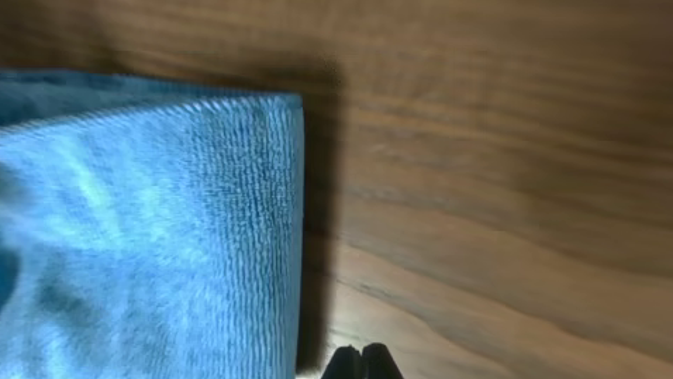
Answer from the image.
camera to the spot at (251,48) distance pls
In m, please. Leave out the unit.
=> 0.184
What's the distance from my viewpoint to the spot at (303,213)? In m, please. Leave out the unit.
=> 0.179
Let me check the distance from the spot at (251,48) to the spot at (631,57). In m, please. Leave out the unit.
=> 0.135
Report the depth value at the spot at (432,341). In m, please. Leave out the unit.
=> 0.166
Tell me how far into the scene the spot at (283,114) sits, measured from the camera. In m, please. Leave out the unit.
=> 0.149
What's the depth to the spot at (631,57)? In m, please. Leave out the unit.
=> 0.145
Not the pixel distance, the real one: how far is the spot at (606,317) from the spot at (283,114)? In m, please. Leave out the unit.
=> 0.127
